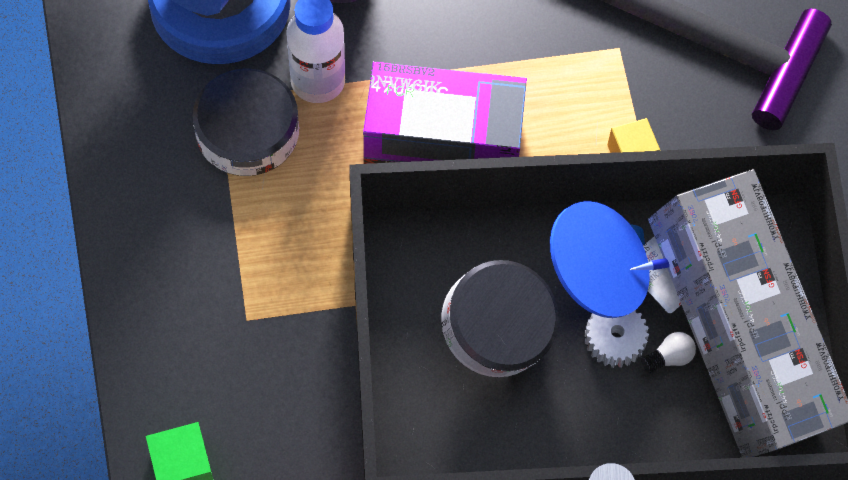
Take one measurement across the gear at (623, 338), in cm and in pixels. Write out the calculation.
Real size ≈ 4.8 cm
Opposite edges: (585, 342), (647, 337)
Size in pixels = √((647 − 585)² + (342 − 337)²) = 62 px
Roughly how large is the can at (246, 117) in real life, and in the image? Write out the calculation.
Real size ≈ 8.8 cm
Opposite edges: (246, 69), (246, 175)
Size in pixels = 175 − 69 = 106 px
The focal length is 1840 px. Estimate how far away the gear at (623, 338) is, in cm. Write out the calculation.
Distance = focal length × real size / size in pixels = 1840 × 4.8 / 62 = 142.5 cm
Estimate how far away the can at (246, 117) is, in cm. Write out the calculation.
Distance = focal length × real size / size in pixels = 1840 × 8.8 / 106 = 152.8 cm
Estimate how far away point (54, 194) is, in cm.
241.6
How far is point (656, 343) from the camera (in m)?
1.447
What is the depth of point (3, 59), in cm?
249.8
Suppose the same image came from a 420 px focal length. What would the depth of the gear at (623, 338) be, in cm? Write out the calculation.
Distance = focal length × real size / size in pixels = 420 × 4.8 / 62 = 32.5 cm
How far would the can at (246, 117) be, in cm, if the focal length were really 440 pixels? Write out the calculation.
Distance = focal length × real size / size in pixels = 440 × 8.8 / 106 = 36.5 cm
